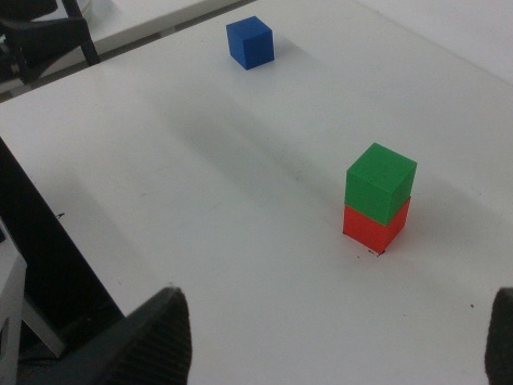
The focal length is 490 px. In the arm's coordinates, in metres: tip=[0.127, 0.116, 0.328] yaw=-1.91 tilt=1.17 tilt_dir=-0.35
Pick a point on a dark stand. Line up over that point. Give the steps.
Dark stand: pixel (31, 39)
Where the gripper would land: below the image
Gap right in the image ≈ -0.231 m
Gap up in the image ≈ 0.310 m
Image right, in the arm's axes = (cos(yaw), sin(yaw)) = (cos(-1.91), sin(-1.91)) = (-0.333, -0.943)
Image up, in the arm's axes = (-sin(yaw), cos(yaw)) = (0.943, -0.333)
Move = gap right × image right + gap up × image up = -0.231 × (-0.333, -0.943) + 0.310 × (0.943, -0.333) = (0.369, 0.115) m
Goal = tip + move = (0.127, 0.116) + (0.369, 0.115) = (0.496, 0.231) m
Distance to move = √(0.369² + 0.115²) = 0.387 m
Lined up already (within 0.02 m)? 0.387 ≥ 0.02, so no
